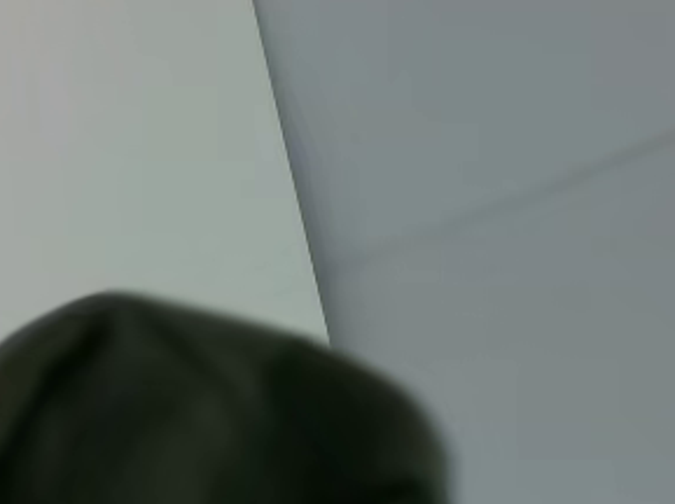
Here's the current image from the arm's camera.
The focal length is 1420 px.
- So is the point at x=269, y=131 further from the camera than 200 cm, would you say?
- no
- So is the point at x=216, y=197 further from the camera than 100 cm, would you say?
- no
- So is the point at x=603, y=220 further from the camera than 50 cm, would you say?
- yes
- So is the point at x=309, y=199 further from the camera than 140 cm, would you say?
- no
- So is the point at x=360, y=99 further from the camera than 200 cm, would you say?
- no
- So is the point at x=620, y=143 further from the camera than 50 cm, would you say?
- yes
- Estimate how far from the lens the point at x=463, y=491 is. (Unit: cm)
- ~83 cm
